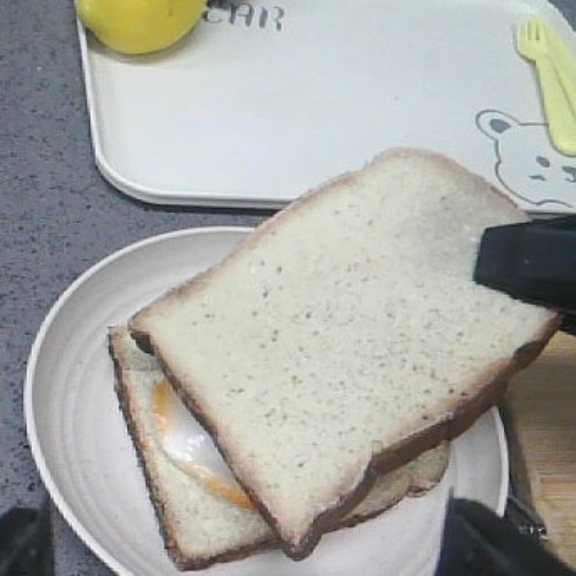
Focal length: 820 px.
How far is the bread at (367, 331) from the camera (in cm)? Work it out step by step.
True size ≈ 10.8 cm
Endpoints: (282, 211), (444, 439)
Size in the image = √((444 − 282)² + (439 − 211)²) = 280 px
Depth = focal length × true size / size in the image = 820 × 10.8 / 280 = 31.6 cm
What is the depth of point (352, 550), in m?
0.324
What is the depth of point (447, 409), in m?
0.277
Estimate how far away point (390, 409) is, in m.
0.281
